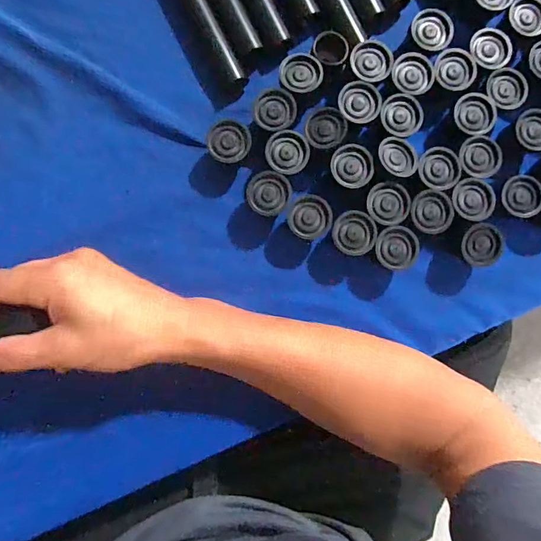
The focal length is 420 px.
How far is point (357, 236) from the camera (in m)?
0.334
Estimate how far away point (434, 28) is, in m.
0.347
